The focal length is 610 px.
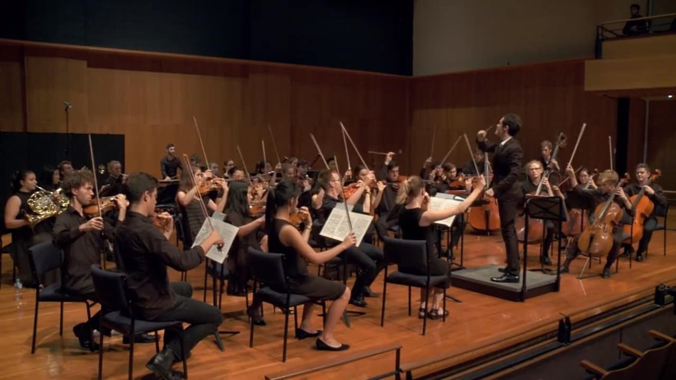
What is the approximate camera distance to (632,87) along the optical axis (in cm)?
1148

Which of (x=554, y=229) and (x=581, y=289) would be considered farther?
(x=554, y=229)

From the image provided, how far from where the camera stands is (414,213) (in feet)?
16.6

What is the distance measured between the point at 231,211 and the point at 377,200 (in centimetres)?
171

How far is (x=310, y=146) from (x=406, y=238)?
33.5 feet

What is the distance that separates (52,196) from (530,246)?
6.51 metres

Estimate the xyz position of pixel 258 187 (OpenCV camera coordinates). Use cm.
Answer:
(-92, -2, 699)

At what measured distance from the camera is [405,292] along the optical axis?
21.2 feet

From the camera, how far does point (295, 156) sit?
14.9 m

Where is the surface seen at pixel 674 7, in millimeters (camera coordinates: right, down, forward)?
(6987, -3787, 12602)

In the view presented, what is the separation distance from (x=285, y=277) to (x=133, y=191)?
1.23m

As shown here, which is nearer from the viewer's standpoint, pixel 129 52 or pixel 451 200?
pixel 451 200

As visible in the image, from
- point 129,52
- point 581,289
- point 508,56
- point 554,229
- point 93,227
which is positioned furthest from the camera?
point 508,56

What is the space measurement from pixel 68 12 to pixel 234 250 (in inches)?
321

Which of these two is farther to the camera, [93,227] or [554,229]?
[554,229]

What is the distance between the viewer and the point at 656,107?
1326 cm

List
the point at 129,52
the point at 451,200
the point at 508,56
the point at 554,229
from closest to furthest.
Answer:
the point at 451,200 → the point at 554,229 → the point at 129,52 → the point at 508,56

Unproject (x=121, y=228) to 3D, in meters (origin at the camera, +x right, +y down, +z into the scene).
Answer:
(-1.29, 0.23, 3.62)

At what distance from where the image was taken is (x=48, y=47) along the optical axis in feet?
38.0

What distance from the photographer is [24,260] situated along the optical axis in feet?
21.2

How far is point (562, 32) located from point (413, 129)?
4914mm

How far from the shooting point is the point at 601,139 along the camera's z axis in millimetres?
13133

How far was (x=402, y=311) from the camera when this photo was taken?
5.68 metres
